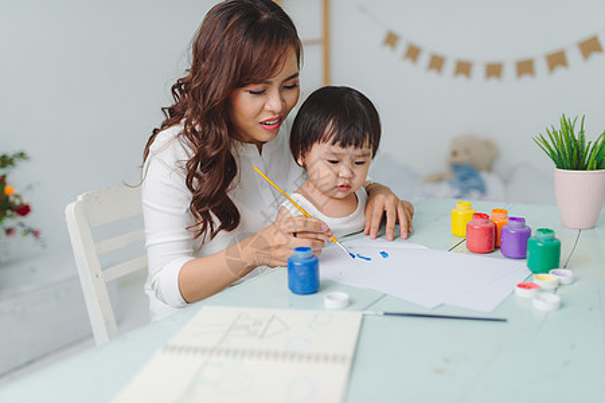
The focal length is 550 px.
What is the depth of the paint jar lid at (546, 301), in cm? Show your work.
Edge pixels: (531, 302), (561, 302)
Physical span ≈ 4.4 cm
Span in pixels = 561 − 531 = 30 px
Depth = focal length × physical span ÷ span in pixels = 550 × 4.4 ÷ 30 = 80.7 cm
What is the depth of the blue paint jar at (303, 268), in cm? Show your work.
Edge pixels: (302, 247), (304, 295)
Physical span ≈ 8.0 cm
Span in pixels = √((304 − 302)² + (295 − 247)²) = 48 px
Depth = focal length × physical span ÷ span in pixels = 550 × 8.0 ÷ 48 = 91.7 cm
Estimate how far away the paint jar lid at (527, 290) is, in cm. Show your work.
Edge pixels: (514, 290), (539, 290)
Physical span ≈ 4.0 cm
Span in pixels = 539 − 514 = 25 px
Depth = focal length × physical span ÷ span in pixels = 550 × 4.0 ÷ 25 = 88.0 cm
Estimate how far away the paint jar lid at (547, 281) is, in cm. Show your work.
Edge pixels: (533, 281), (558, 281)
Physical span ≈ 4.2 cm
Span in pixels = 558 − 533 = 25 px
Depth = focal length × physical span ÷ span in pixels = 550 × 4.2 ÷ 25 = 92.4 cm
